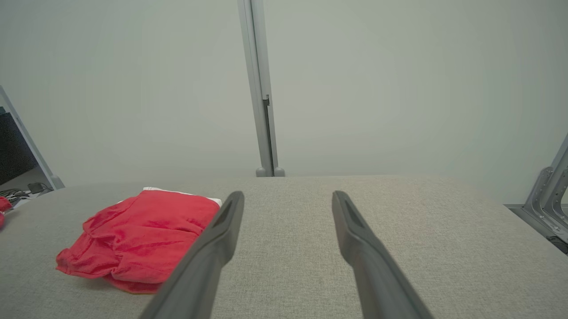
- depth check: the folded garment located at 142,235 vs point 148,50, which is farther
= point 148,50
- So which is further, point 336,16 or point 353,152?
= point 353,152
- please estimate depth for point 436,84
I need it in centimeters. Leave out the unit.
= 62.8
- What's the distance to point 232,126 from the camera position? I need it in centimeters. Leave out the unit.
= 76.7
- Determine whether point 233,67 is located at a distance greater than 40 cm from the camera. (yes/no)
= yes
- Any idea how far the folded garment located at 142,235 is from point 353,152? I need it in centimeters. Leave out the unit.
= 66.7
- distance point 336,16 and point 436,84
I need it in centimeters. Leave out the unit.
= 35.0
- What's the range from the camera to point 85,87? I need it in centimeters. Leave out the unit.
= 74.3
